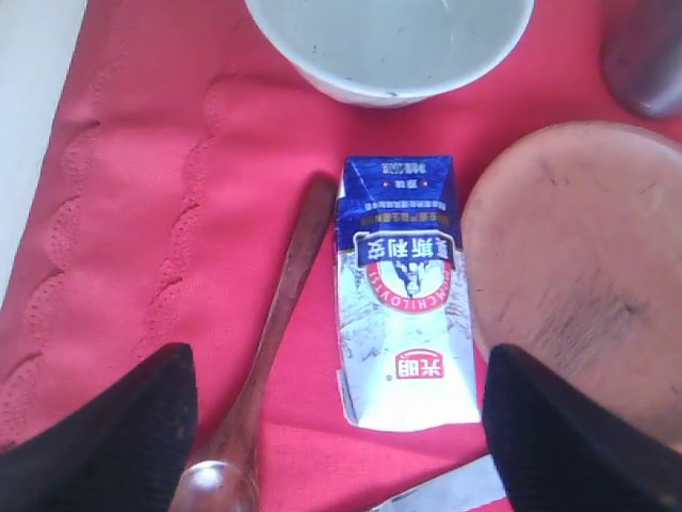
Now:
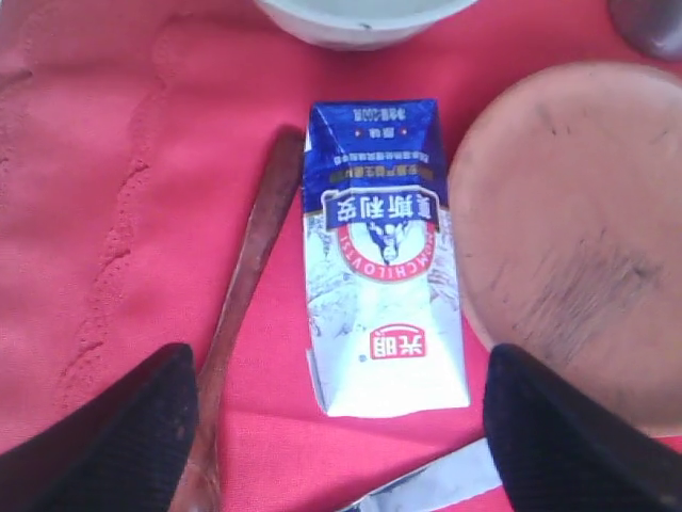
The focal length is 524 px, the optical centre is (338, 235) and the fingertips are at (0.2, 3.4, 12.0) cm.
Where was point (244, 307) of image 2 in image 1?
[282, 331]
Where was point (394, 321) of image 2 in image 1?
[416, 347]
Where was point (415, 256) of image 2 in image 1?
[434, 291]
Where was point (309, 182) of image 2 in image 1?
[342, 224]
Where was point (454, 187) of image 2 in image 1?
[467, 229]
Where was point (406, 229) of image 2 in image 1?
[427, 267]
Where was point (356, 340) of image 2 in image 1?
[383, 362]
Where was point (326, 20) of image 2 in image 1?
[357, 88]
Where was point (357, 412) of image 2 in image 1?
[381, 425]
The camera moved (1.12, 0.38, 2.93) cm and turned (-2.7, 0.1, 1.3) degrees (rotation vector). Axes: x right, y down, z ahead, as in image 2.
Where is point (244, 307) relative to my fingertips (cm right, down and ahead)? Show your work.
Same point in image 1: (282, 331)
Lens distortion: small
Without the rotation = (282, 331) rotated by (2.7, -0.1, -1.3) degrees = (283, 307)
Disparity in x = 283 − 244 = 39 px
Pixels from centre = 283 − 338 = -55 px
Depth = (focal length × move right − pixels from centre × move ahead) / disparity = (524 × 1.12 − (-55) × 2.93) / 39 = (586.88 − (-161.15)) / 39 = 748.03 / 39 = 19.2 cm
Right of the camera = (x − centre x) × depth / focal length = (244 − 338) × 19.2 / 524 = -3.4 cm
Down from the camera = (y − centre y) × depth / focal length = (307 − 235) × 19.2 / 524 = 2.6 cm
Offset = (right, down, depth) − fingertips = (-3.4, 2.6, 19.2) − (0.2, 3.4, 12.0) = (-3.6, -0.8, 7.2) cm
Would the fingertips close on that exact spot? no
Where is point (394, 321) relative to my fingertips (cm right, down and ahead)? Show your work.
Same point in image 1: (416, 347)
Lens distortion: small
Without the rotation = (416, 347) rotated by (2.7, -0.1, -1.3) degrees = (417, 320)
Disparity in x = 417 − 394 = 23 px
Pixels from centre = 417 − 338 = 79 px
Depth = (focal length × move right − pixels from centre × move ahead) / disparity = (524 × 1.12 − 79 × 2.93) / 23 = (586.88 − 231.47) / 23 = 355.41 / 23 = 15.5 cm
Right of the camera = (x − centre x) × depth / focal length = (394 − 338) × 15.5 / 524 = 1.7 cm
Down from the camera = (y − centre y) × depth / focal length = (321 − 235) × 15.5 / 524 = 2.5 cm
Offset = (right, down, depth) − fingertips = (1.7, 2.5, 15.5) − (0.2, 3.4, 12.0) = (1.5, -0.9, 3.5) cm
Would the fingertips close on that exact spot? no
